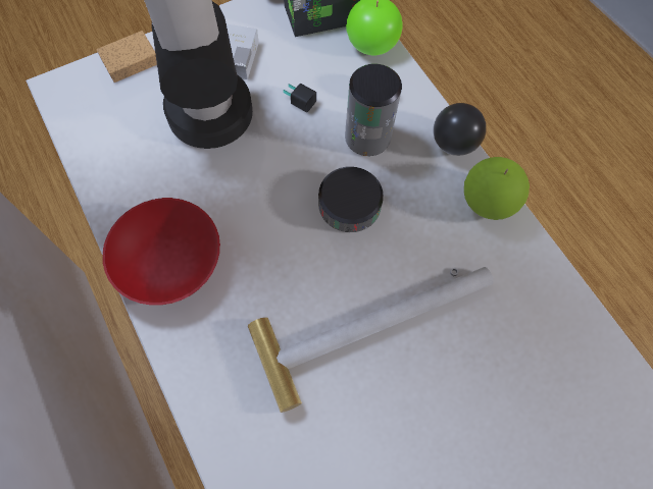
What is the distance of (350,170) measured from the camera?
76.7cm

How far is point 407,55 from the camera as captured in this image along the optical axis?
0.89 meters

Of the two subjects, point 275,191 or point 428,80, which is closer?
point 275,191

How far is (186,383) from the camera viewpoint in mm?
688

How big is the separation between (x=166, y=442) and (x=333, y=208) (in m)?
0.80

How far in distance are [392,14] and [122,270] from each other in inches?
20.23

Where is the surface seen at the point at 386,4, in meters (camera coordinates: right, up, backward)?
(0.086, 0.345, -0.830)

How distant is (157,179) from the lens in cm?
79.5

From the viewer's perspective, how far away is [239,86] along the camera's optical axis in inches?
32.18

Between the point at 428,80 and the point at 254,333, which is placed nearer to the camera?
the point at 254,333

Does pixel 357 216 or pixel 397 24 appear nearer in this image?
pixel 357 216

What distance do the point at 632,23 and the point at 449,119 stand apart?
1365 mm

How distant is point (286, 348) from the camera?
2.247 feet

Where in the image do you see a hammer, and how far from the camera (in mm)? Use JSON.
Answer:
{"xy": [349, 332], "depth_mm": 690}

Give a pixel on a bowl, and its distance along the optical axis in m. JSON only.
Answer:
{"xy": [161, 251], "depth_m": 0.749}

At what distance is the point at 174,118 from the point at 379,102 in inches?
11.26

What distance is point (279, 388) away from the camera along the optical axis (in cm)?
66.2

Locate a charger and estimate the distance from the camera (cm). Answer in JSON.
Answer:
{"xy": [302, 97], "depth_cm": 82.4}

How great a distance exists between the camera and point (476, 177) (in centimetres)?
73.3

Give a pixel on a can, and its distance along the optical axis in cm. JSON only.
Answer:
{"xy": [371, 108], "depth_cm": 71.1}

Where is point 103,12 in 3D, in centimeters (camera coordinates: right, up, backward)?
(-67.8, 70.5, -175.7)
